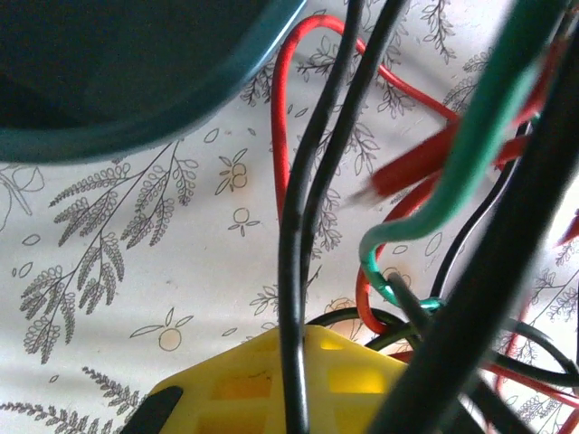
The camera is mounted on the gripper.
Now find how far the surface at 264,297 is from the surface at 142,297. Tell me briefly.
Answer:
I get 4.4 cm.
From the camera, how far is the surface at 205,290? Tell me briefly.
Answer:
12.9 cm or so.
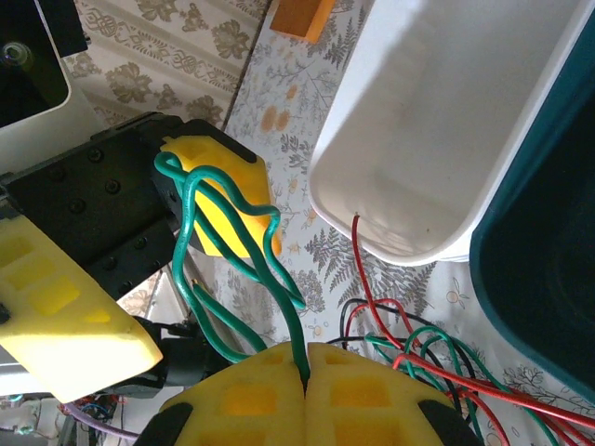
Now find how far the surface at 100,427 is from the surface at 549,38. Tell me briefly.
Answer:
I get 53.3 cm.
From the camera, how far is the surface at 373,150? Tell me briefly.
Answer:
32.1 cm or so.
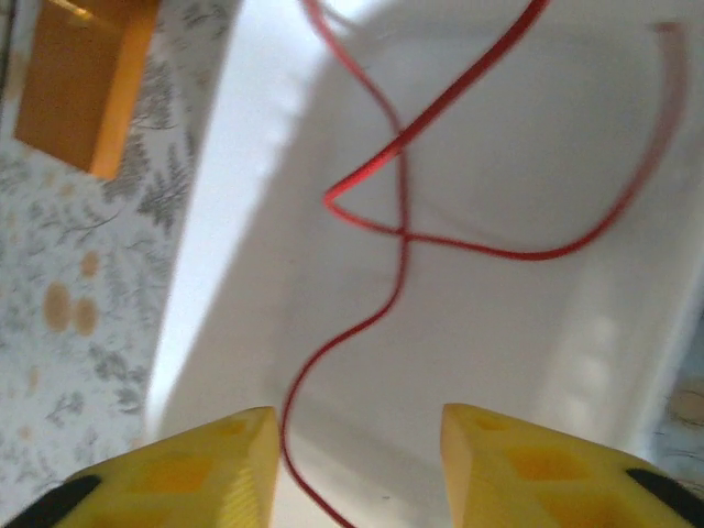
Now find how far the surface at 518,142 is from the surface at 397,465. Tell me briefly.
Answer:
I get 14.6 cm.
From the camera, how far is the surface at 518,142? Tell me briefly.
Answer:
16.9 cm or so.
